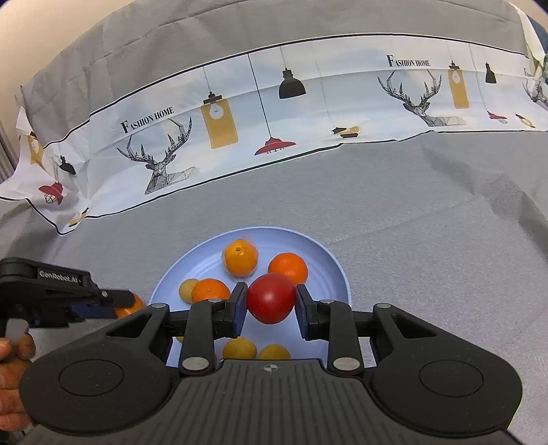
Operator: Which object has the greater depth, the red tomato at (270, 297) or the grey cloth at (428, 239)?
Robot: The grey cloth.
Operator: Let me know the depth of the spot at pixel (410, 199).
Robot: 297 mm.
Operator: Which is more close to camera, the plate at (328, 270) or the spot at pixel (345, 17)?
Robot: The plate at (328, 270).
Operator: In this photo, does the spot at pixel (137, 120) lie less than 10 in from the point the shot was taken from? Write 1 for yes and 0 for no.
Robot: 0
